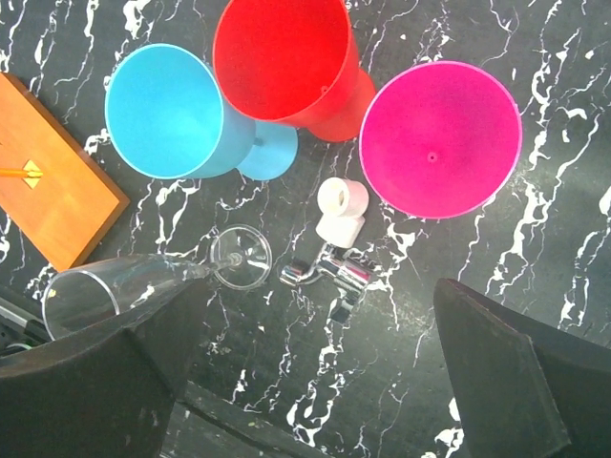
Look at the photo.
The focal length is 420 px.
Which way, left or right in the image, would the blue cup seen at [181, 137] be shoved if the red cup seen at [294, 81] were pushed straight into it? left
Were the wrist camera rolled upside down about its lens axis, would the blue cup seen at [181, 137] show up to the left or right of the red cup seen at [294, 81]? right
